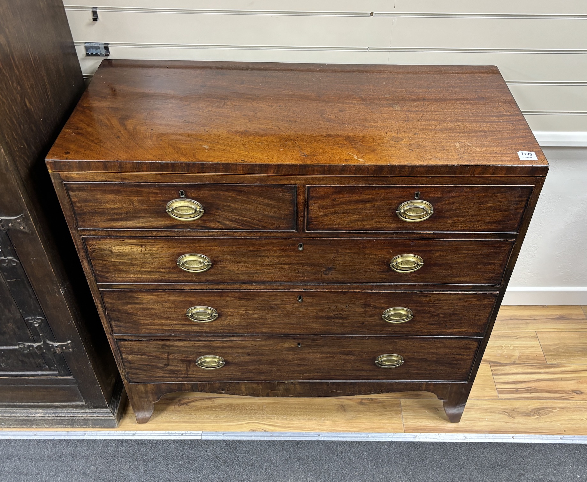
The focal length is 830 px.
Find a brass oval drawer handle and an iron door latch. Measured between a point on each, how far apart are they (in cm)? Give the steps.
Brass oval drawer handle: at (185, 209), depth ≈ 180.7 cm
Iron door latch: at (44, 346), depth ≈ 209.7 cm
Offset in the image plane ≈ 51.7 cm
Depth offset = 209.7 − 180.7 = 29.0 cm
Total distance = √(offset in the image plane² + depth offset²) = √(51.7² + 29.0²) = 59.3 cm
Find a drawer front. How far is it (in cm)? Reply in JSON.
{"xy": [298, 259], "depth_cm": 190.4}
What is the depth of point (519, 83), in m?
2.152
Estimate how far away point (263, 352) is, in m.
2.117
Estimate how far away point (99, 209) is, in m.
1.802
